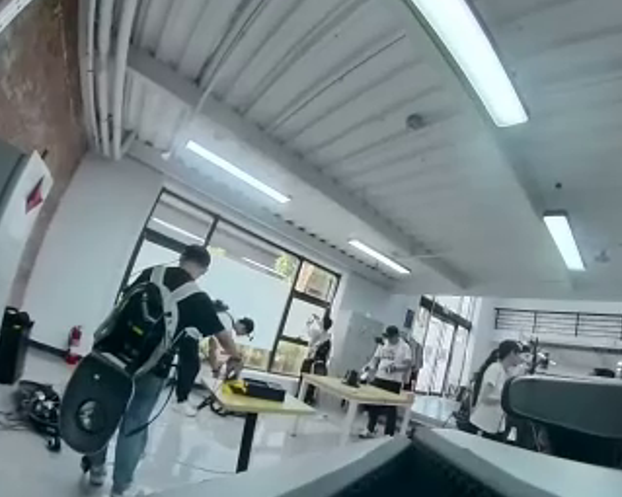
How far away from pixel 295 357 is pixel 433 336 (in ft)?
8.15

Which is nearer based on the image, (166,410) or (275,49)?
(275,49)

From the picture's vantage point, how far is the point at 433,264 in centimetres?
412.6

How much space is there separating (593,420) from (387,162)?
2.80m

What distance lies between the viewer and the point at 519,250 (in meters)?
3.05

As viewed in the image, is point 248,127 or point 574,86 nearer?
point 574,86

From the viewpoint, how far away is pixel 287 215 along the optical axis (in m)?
4.81

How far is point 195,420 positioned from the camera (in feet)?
9.22

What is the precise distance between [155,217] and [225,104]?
2.31 metres

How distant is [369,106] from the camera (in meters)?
2.15

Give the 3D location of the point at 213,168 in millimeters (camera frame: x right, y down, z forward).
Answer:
(-1325, -1070, 4108)

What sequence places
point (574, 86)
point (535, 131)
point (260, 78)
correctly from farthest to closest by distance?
point (260, 78), point (535, 131), point (574, 86)

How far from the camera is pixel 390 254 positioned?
423.9 centimetres

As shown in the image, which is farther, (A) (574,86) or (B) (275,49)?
(B) (275,49)

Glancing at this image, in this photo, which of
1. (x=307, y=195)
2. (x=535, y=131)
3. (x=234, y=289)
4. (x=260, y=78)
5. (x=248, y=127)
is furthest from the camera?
(x=234, y=289)

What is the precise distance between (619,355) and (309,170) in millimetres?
4583

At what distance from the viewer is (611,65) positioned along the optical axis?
0.94 meters

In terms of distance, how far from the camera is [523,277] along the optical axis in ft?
12.08

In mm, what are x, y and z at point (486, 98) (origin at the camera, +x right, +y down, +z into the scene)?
(801, -779, 1216)

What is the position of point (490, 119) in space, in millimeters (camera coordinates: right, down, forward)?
(1043, -846, 1544)

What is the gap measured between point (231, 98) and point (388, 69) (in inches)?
57.93

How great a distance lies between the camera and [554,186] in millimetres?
1905

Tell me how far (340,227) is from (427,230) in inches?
54.94
